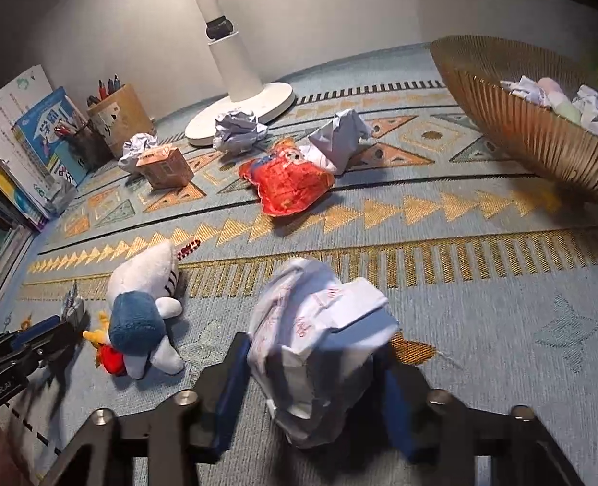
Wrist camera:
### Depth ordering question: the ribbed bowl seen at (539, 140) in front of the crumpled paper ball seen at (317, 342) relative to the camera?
No.

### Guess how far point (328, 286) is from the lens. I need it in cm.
Around 11.1cm.

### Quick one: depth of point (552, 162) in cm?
Around 11.4cm.

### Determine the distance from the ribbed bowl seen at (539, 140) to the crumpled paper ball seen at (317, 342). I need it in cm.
Around 15.2cm.

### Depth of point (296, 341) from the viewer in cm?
Around 9.3cm.

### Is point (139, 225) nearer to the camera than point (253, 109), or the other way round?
Point (139, 225).

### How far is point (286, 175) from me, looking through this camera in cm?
Around 21.0cm.

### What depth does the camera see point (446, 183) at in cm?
Around 19.4cm.

